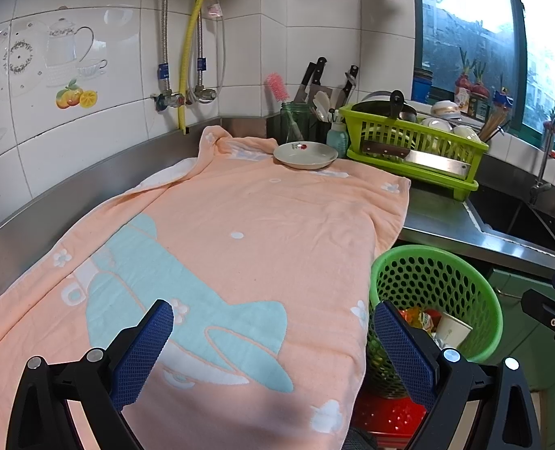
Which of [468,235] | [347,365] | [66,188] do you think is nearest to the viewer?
[347,365]

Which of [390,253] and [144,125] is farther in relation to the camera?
[144,125]

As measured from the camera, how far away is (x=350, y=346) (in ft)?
0.781

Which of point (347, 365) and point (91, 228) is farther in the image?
point (91, 228)

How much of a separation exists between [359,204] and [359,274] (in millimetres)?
194

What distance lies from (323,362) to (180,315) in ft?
0.558

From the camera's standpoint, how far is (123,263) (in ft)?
1.095

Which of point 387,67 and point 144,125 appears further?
point 387,67

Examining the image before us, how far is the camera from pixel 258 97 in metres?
0.717

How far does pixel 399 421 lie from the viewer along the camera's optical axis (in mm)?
351

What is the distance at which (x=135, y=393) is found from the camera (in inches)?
2.29

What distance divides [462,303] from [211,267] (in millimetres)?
486

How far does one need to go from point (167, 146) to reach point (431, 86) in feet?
3.115

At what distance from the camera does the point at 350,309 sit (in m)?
0.281

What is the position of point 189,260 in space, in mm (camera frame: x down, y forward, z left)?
(52, 348, 128)

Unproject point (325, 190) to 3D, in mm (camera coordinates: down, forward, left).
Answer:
(-76, 539, -105)

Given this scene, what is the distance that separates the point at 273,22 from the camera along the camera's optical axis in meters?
0.634

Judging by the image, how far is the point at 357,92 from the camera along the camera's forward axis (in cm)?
78.7

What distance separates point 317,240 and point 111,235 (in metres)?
0.372

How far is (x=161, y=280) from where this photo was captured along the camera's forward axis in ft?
1.023

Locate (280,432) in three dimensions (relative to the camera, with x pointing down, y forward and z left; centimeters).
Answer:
(17.8, 16.0, -0.3)

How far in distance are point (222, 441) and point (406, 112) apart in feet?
2.562

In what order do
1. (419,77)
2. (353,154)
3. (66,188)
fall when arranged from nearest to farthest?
(66,188) → (353,154) → (419,77)
